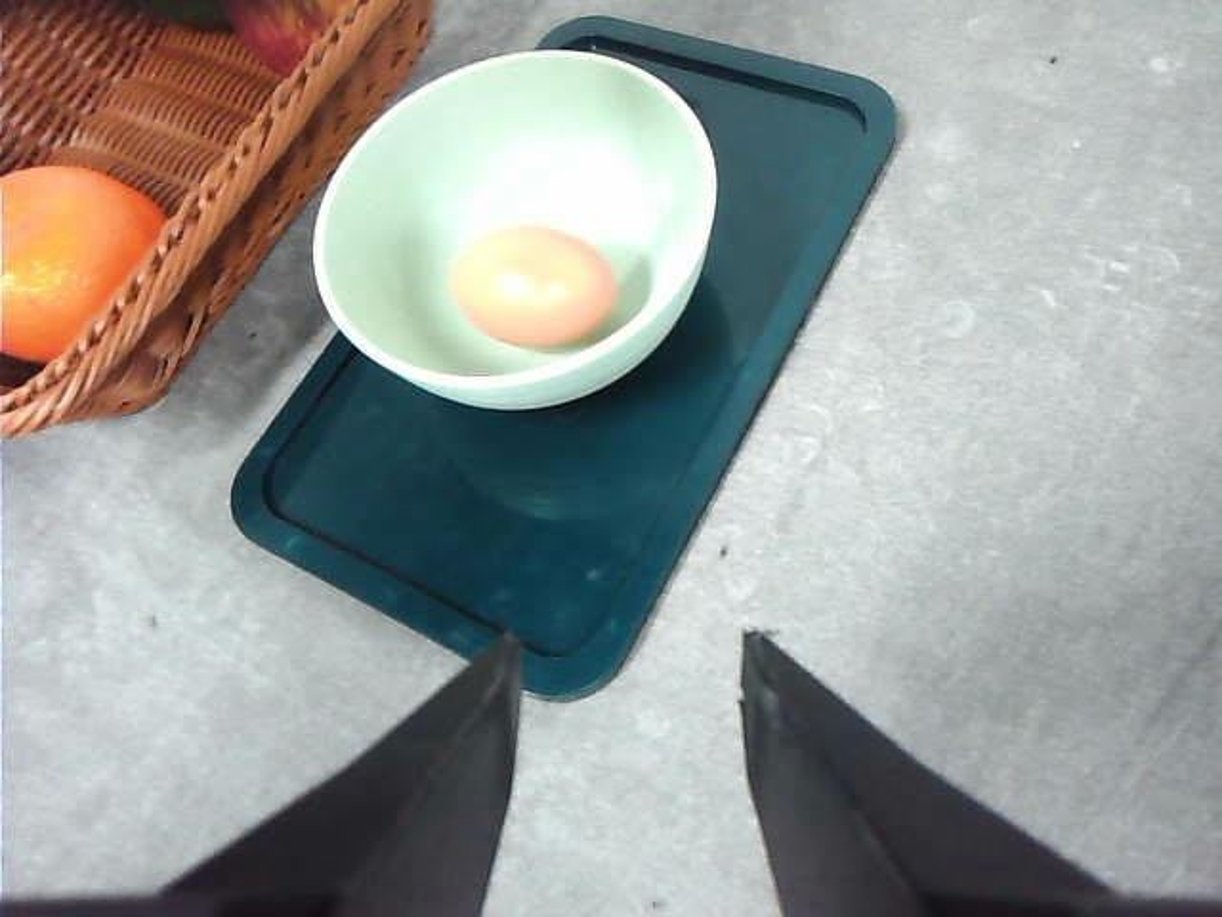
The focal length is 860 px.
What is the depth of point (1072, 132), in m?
0.329
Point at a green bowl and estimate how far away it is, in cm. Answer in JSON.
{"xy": [569, 142], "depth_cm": 32.2}
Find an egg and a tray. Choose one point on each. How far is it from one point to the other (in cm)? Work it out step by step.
Egg: at (531, 285), depth ≈ 29.2 cm
Tray: at (478, 524), depth ≈ 30.3 cm
Offset in the image plane ≈ 8.4 cm
Depth offset = 30.3 − 29.2 = 1.1 cm
Distance = √(offset in the image plane² + depth offset²) = √(8.4² + 1.1²) = 8.5 cm
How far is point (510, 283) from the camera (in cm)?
29.4
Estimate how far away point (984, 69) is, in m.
0.348
